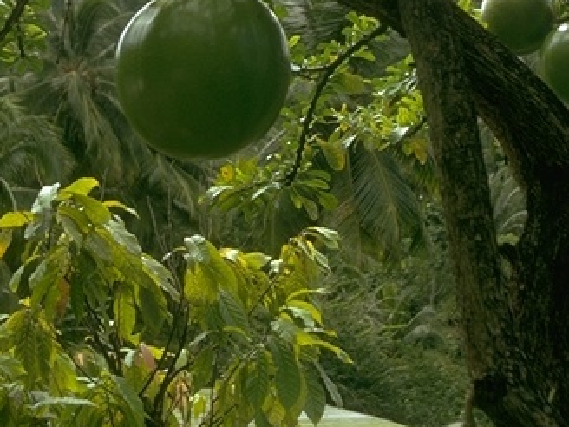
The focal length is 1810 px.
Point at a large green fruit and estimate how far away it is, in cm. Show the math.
Location: (203, 70)
Edges: (143, 136), (264, 4)
Span in pixels = √((264 - 143)² + (136 - 4)²) = 179 px
Actual span ≈ 24.1 cm
Depth = focal length · actual span / span in pixels = 1810 · 24.1 / 179 = 243.7 cm
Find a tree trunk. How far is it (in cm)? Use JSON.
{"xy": [523, 394], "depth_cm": 215.9}
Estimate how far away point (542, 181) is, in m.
2.481
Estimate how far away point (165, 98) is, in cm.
242.2
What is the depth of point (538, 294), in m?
2.407
